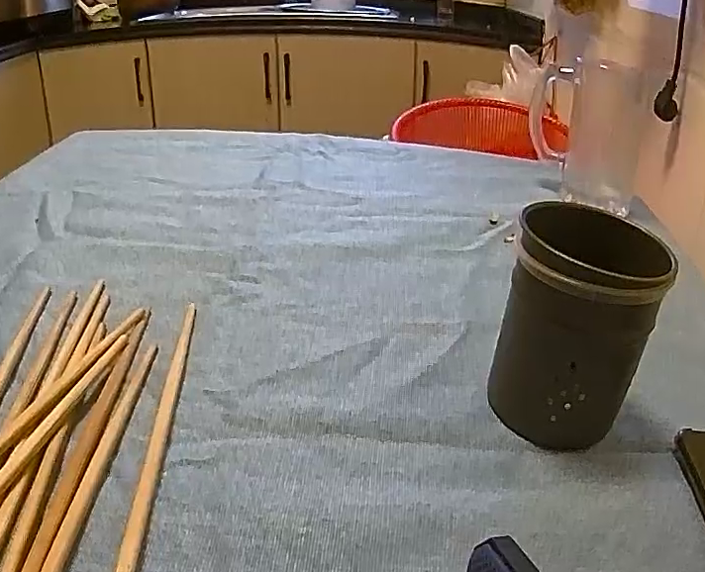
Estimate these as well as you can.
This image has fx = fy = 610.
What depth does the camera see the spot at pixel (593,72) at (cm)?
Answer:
Somewhere near 54.0 centimetres.
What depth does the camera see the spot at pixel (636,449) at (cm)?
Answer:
Somewhere near 29.1 centimetres.
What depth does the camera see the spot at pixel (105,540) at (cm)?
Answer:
Somewhere near 21.1 centimetres.
